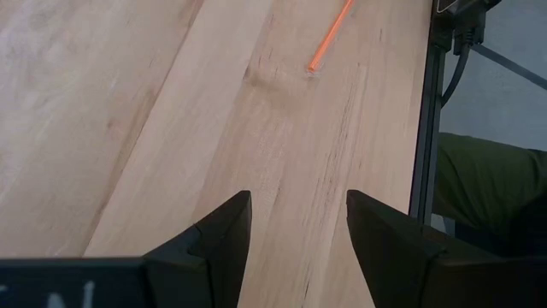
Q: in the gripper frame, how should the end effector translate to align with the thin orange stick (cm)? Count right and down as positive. (2.7, -6.0)
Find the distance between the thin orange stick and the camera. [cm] 22.5
